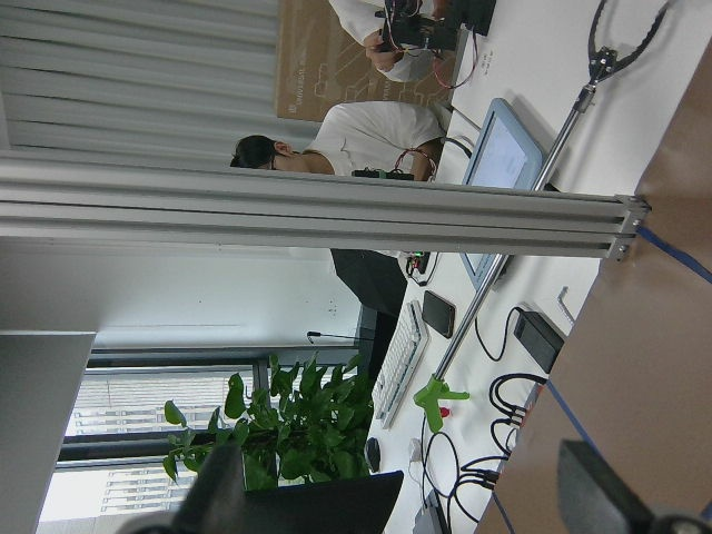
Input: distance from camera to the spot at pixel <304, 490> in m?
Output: The depth is 0.95 m.
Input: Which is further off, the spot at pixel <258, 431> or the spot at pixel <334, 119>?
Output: Looks like the spot at pixel <258, 431>.
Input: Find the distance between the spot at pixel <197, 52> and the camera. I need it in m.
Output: The depth is 2.94 m.
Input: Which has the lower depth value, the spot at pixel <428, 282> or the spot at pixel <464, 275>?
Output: The spot at pixel <464, 275>.
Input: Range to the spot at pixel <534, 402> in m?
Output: Close to 0.78 m.
